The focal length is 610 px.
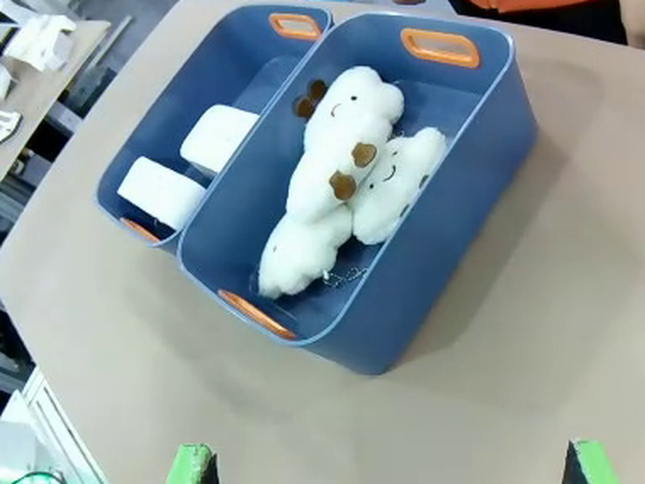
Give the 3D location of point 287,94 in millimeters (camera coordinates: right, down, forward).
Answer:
(-32, -132, 539)

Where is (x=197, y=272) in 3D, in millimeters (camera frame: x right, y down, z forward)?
(-103, 24, 503)

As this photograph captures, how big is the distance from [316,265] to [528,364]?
0.598ft

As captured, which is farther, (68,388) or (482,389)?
(68,388)

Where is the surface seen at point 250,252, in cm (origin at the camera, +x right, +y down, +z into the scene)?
(-6.6, 0.9, 56.6)

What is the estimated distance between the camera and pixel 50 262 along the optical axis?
848 mm

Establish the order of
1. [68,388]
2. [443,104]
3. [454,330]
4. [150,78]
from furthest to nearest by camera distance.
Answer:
[150,78], [68,388], [443,104], [454,330]

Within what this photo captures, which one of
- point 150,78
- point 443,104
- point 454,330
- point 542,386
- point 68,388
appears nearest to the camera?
point 542,386

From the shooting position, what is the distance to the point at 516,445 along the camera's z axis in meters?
0.372

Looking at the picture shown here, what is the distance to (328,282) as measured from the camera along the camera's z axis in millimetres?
518

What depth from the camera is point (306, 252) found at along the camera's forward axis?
489mm

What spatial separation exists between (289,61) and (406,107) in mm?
209

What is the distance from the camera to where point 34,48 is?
6.046 feet

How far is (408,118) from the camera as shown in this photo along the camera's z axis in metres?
0.558

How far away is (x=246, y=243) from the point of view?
0.561 meters

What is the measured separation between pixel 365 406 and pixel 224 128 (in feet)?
1.074

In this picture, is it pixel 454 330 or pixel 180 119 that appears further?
pixel 180 119

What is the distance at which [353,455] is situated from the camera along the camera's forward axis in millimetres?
435

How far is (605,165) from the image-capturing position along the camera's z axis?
0.433 m

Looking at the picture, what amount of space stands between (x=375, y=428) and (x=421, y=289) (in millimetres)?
108

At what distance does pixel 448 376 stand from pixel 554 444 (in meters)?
0.093

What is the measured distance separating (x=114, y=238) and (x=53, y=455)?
0.405 meters

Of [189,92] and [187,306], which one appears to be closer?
[187,306]
